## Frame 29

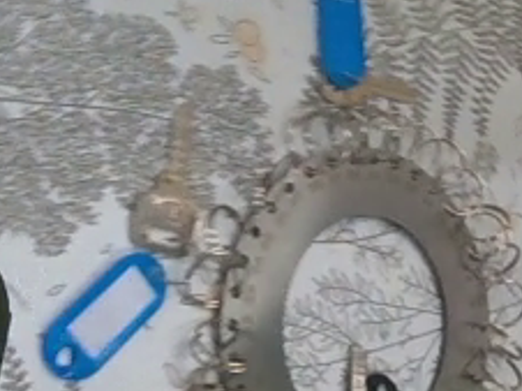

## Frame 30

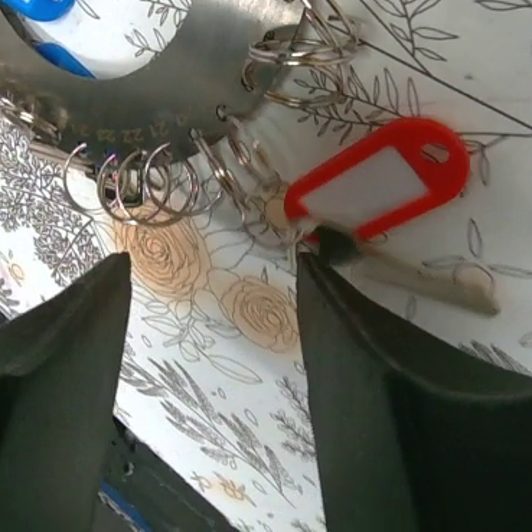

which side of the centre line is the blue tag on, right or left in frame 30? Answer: left
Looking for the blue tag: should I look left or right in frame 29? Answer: left
